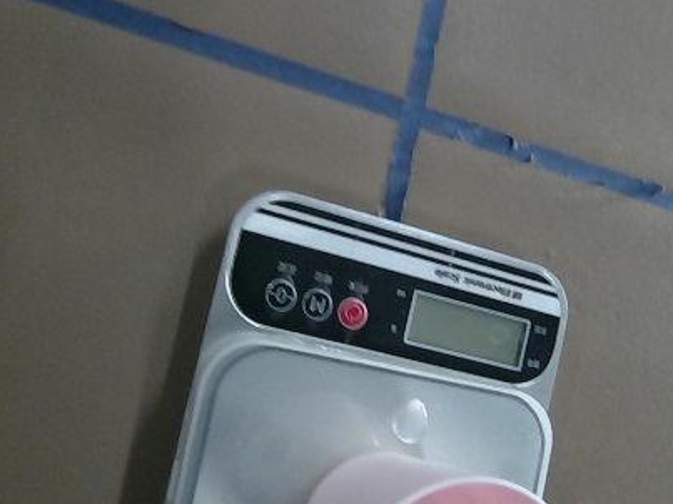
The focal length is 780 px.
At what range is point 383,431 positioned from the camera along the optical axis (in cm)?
29.5

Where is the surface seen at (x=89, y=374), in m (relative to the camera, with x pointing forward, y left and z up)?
(0.300, 0.093, -0.047)

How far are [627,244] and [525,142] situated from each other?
0.236ft

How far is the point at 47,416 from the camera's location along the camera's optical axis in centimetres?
29.6

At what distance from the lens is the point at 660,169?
1.215 ft

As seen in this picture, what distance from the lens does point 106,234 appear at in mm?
303

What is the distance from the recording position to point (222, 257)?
11.64 inches

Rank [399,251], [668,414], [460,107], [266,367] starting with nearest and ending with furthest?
[266,367] → [399,251] → [460,107] → [668,414]

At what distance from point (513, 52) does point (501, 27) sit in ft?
0.04

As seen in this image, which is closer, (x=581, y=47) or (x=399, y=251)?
(x=399, y=251)

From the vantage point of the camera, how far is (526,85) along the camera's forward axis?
0.35 metres

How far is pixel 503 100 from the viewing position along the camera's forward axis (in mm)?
349

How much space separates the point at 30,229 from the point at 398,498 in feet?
0.55

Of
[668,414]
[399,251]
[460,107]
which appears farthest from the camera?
[668,414]

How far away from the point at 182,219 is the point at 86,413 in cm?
8.2

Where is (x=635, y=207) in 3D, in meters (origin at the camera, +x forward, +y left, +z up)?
(0.366, -0.144, 0.022)

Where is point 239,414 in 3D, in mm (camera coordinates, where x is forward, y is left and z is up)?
(281, 35, -59)

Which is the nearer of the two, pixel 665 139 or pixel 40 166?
pixel 40 166

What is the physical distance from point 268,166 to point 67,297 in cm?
9.2

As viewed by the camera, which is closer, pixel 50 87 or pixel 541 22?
pixel 50 87

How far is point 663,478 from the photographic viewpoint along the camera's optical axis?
14.49 inches

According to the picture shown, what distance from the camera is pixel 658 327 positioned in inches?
14.51

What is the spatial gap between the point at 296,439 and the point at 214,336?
49mm
